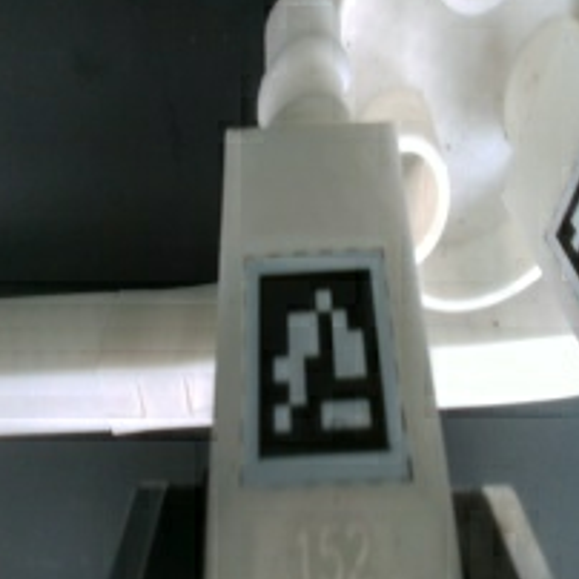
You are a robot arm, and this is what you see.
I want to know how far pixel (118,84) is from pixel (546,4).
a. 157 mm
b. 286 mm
a.
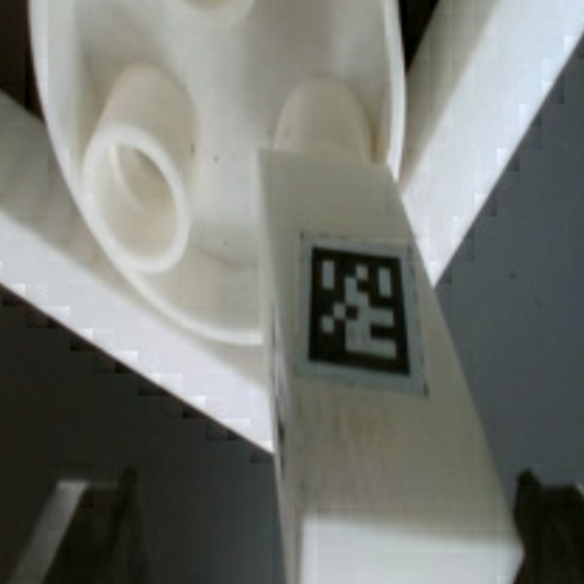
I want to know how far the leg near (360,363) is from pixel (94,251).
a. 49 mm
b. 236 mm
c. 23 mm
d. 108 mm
d.
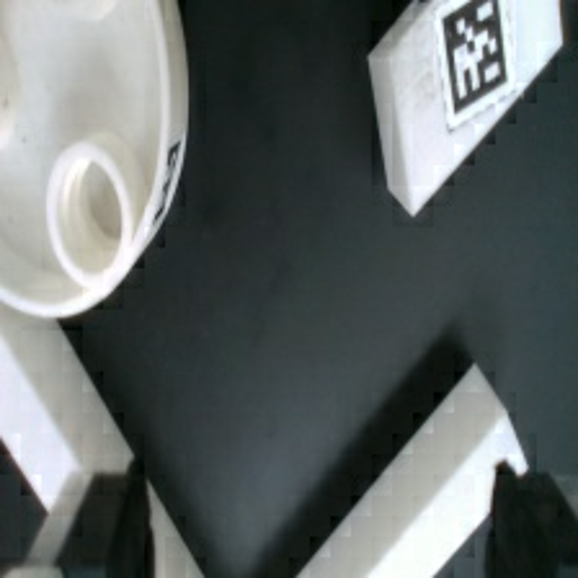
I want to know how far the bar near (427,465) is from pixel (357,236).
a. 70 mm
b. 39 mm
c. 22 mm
a.
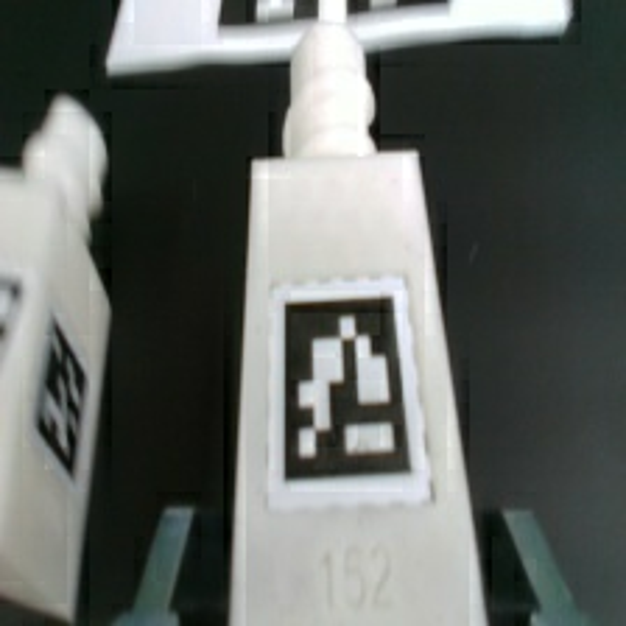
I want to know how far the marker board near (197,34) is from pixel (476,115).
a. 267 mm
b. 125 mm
b.
